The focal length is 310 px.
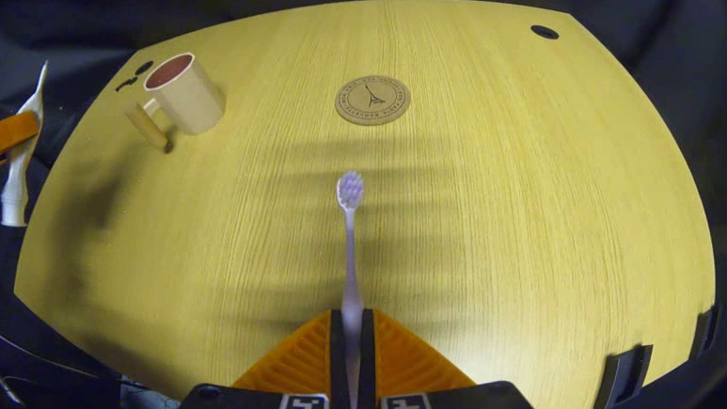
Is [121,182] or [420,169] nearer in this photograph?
[420,169]

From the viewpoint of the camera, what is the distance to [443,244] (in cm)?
24.9

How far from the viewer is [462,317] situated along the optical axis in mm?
218

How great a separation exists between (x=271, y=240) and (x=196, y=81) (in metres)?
0.223

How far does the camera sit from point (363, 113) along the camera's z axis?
325 millimetres

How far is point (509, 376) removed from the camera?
18.6 centimetres

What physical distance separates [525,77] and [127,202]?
21.98 inches

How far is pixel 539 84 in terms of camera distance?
326 mm

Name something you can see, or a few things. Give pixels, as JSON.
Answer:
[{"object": "toothbrush", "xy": [351, 233]}]

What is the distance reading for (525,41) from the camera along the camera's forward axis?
37.4 centimetres

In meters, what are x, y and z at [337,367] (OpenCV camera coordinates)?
(-0.008, 0.065, 0.092)

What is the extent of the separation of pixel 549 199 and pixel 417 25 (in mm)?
378

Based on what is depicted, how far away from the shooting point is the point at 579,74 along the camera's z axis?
1.077 ft

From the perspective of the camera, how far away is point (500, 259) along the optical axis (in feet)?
0.775

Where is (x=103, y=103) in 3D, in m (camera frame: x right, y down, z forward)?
(-0.558, -0.237, 0.436)

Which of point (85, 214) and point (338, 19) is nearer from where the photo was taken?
point (85, 214)

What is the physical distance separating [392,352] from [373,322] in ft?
0.084

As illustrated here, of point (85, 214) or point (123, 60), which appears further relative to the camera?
point (123, 60)
